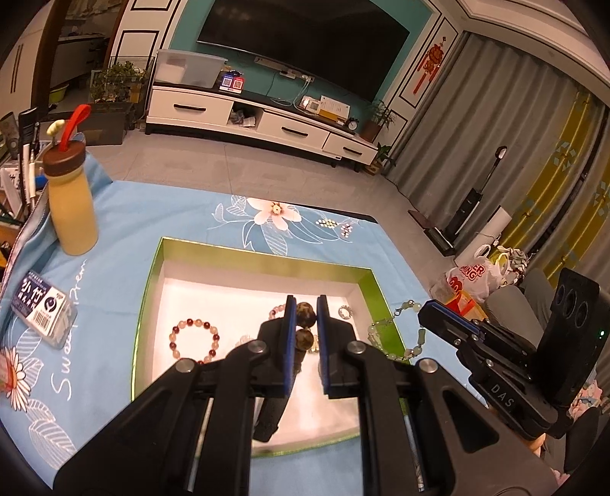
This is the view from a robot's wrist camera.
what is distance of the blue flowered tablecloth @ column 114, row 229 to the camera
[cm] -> About 26.3 centimetres from the camera.
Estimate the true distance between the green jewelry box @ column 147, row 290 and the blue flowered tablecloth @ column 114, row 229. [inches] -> Best guess: 7.2 inches.
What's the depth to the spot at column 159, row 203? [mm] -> 337 millimetres.
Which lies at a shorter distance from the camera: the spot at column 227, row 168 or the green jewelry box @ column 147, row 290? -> The green jewelry box @ column 147, row 290 is closer.
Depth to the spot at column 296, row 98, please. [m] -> Somewhere near 1.783 metres.
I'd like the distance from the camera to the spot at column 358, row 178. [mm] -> It's 2234 millimetres away.
